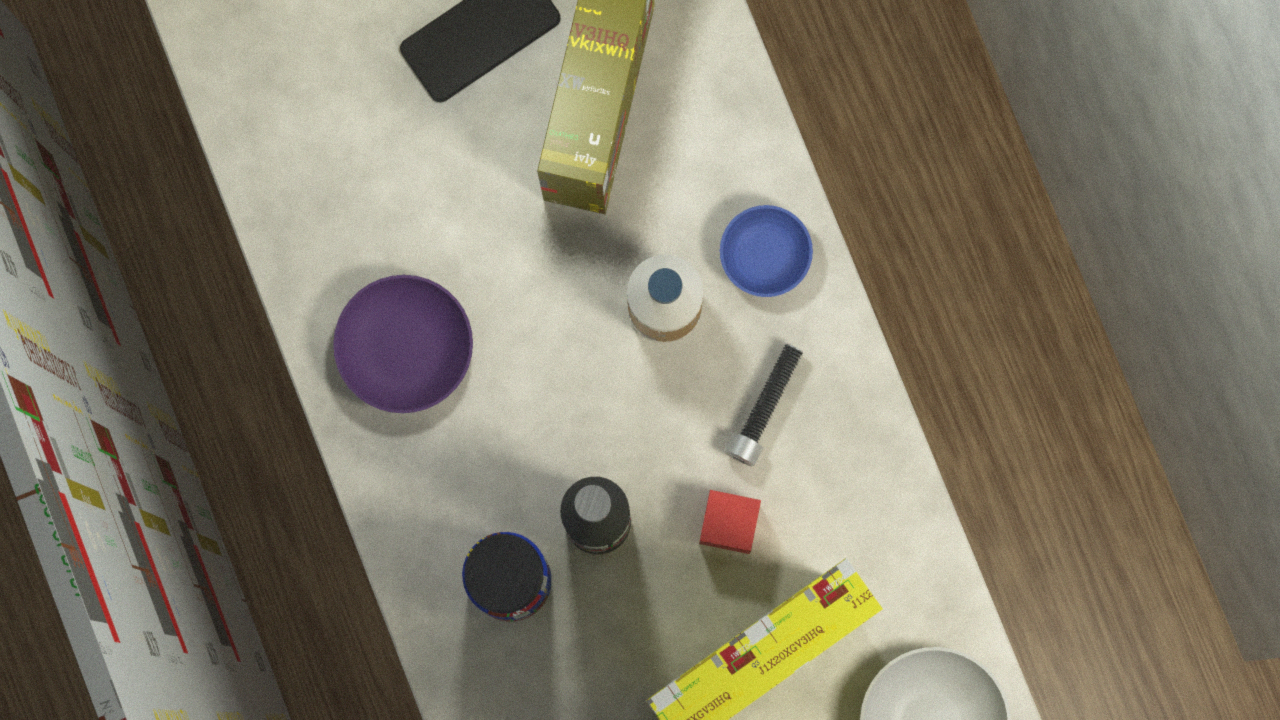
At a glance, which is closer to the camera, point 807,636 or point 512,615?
point 807,636

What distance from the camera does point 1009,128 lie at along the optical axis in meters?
3.482

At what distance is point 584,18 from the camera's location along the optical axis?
265.5 cm

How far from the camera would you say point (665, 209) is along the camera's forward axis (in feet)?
9.143

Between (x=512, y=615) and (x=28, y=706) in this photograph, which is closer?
(x=512, y=615)

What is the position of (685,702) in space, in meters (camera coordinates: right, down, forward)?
(0.037, 0.277, 2.446)

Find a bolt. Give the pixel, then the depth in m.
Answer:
(763, 409), 2.740 m

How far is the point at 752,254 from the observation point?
277.7cm

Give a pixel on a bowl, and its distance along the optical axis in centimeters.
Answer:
(766, 251), 277.7 centimeters

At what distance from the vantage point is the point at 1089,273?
3.414m

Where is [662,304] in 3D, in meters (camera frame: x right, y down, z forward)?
(0.020, -0.049, 2.651)

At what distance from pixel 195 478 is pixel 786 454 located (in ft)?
2.970

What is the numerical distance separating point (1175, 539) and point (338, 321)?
3.719ft

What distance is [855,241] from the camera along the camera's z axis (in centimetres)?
346.7

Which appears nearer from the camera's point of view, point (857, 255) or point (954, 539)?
point (954, 539)

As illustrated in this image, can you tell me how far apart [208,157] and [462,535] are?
42.2cm

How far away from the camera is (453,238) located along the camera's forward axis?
2785mm

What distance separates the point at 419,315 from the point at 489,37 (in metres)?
0.266

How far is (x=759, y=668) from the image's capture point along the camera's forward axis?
2449 millimetres
